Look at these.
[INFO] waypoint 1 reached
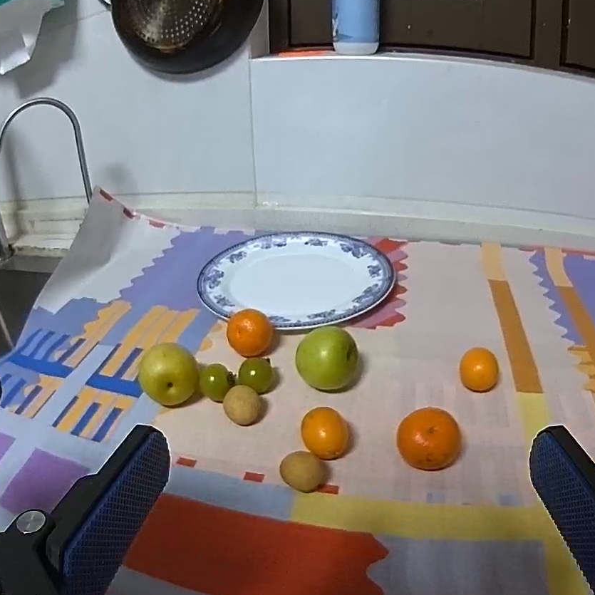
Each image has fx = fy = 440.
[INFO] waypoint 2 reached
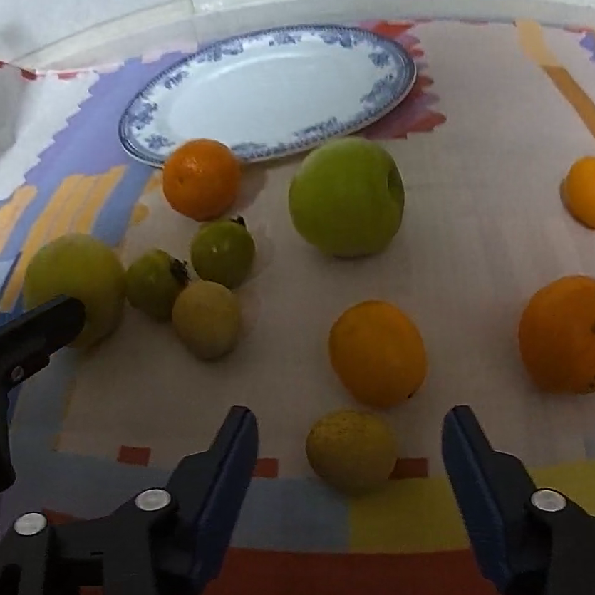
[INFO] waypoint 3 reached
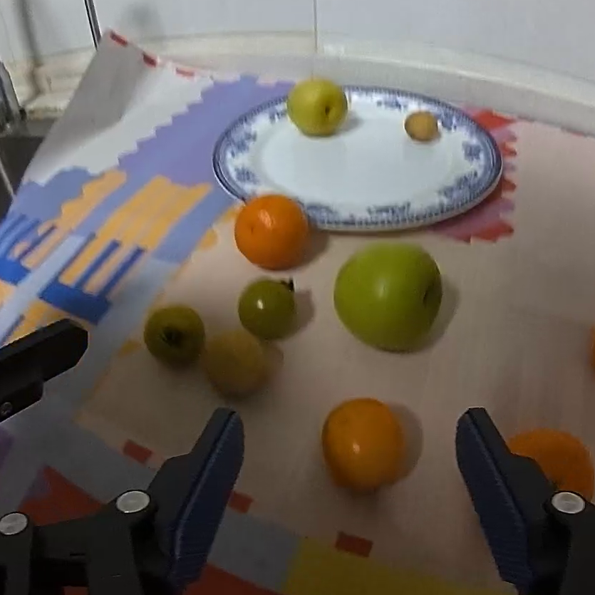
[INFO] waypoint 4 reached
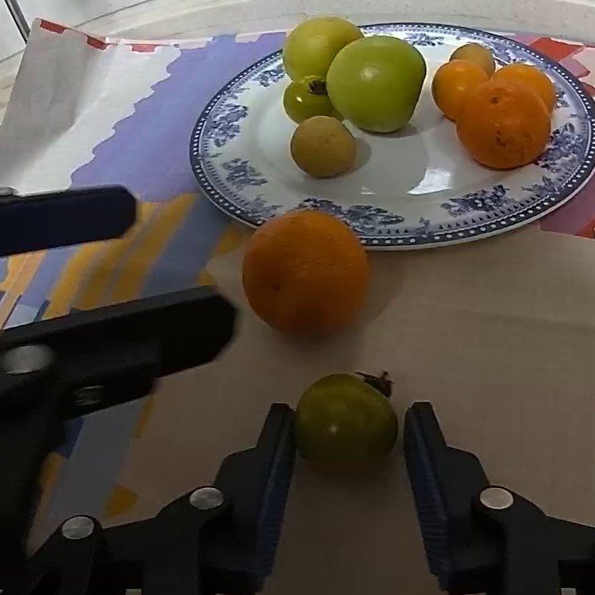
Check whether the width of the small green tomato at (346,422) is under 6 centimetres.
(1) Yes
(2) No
(1) Yes
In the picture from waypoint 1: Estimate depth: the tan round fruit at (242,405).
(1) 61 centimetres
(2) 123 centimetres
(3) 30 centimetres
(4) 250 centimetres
(3) 30 centimetres
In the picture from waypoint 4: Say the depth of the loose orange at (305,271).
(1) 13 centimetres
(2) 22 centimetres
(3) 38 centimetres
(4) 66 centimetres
(1) 13 centimetres
